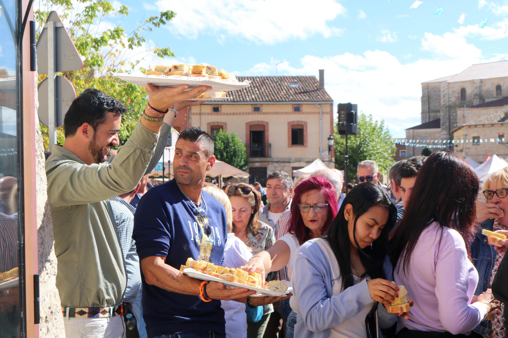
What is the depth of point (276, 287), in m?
2.641
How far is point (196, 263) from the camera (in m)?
2.191
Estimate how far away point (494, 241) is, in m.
2.611
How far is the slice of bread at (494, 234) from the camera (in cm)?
264.3
